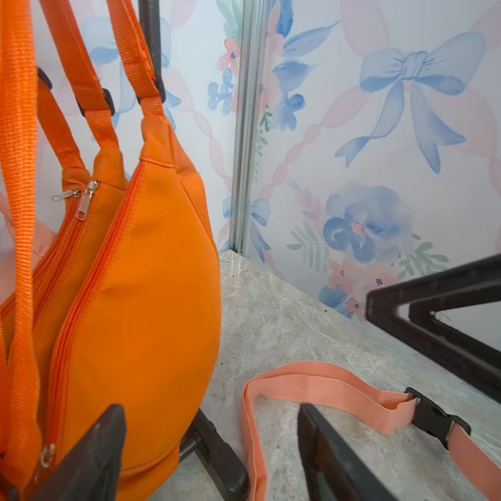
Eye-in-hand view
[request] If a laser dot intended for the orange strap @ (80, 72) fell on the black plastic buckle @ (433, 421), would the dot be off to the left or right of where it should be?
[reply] Right
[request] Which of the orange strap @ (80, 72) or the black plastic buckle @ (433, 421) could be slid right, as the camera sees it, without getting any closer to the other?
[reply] The black plastic buckle
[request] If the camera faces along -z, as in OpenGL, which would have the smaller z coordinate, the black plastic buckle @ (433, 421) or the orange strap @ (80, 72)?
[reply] The black plastic buckle
